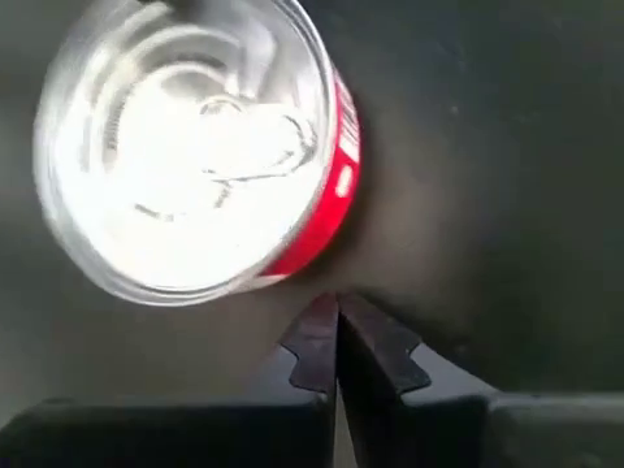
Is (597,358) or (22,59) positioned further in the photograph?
(22,59)

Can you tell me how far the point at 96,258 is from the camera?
0.348 feet

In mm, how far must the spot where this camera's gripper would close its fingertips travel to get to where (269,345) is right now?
30

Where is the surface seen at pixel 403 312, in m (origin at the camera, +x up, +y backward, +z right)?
(-0.021, -0.115, 0.025)

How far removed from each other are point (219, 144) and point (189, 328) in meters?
0.07

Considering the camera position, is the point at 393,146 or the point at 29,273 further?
the point at 29,273

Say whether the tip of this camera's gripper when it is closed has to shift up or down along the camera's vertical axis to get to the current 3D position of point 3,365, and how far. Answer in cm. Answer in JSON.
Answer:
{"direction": "down", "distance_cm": 3.5}

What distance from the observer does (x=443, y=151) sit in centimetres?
11.4

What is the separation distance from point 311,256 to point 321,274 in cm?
1.7

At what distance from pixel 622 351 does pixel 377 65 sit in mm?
95

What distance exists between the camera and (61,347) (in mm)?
154

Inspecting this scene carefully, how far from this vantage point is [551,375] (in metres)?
0.10

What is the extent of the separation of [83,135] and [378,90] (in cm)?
8.2

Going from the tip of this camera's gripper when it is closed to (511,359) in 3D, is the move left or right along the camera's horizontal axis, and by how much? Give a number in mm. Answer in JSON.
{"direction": "right", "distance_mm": 42}

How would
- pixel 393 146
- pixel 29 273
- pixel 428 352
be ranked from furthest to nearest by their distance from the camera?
pixel 29 273, pixel 393 146, pixel 428 352

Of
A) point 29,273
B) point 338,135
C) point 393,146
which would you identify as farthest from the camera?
point 29,273

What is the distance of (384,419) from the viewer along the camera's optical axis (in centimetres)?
6.5

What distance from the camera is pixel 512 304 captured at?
4.17 inches

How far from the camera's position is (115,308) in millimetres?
147

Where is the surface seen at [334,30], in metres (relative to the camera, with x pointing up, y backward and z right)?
(0.061, -0.126, 0.007)

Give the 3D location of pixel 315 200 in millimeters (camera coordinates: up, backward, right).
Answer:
(7, -93, 1)

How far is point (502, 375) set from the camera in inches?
4.15

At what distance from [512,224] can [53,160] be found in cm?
12.1

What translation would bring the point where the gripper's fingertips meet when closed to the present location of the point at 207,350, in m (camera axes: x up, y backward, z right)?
(-0.019, -0.024, -0.040)

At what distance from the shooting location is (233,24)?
9.7 cm

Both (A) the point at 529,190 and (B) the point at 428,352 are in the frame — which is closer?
(B) the point at 428,352

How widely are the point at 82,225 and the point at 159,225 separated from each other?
21 mm
